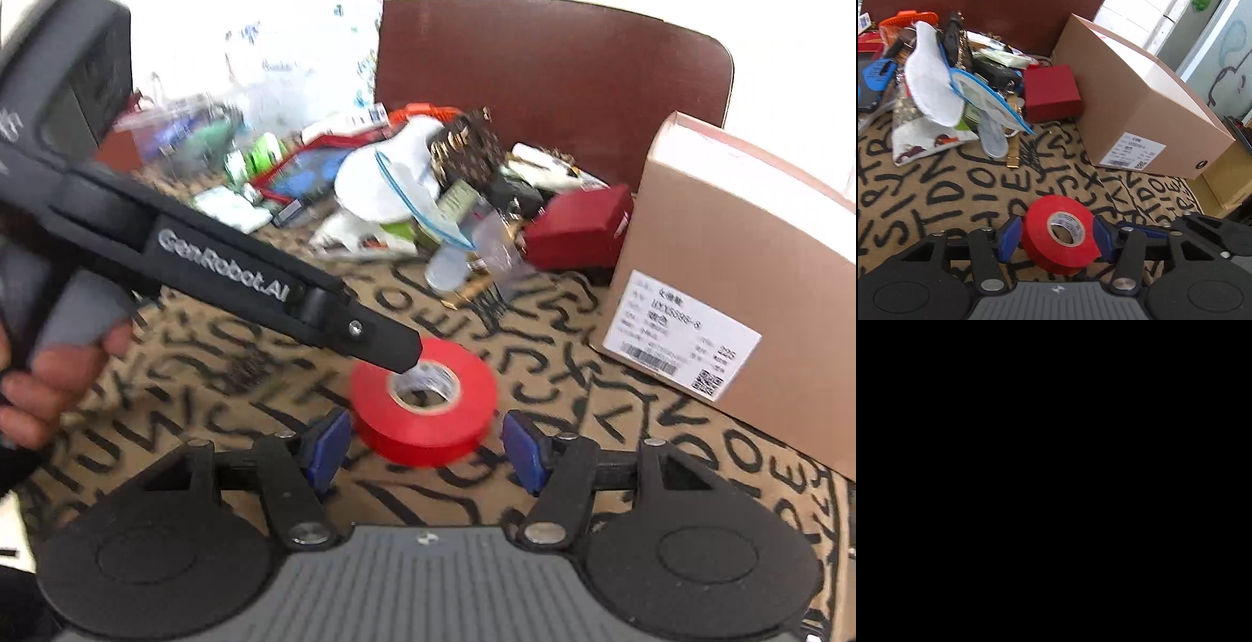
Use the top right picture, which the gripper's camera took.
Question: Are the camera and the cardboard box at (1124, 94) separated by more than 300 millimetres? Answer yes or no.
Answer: No.

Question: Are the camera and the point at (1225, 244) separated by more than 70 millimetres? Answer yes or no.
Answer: Yes.

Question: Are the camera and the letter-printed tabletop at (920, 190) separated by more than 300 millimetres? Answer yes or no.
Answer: No.

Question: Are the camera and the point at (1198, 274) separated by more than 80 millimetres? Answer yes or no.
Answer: No.

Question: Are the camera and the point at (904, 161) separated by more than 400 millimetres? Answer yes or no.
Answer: No.

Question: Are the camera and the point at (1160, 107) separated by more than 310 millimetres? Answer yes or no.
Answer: No.

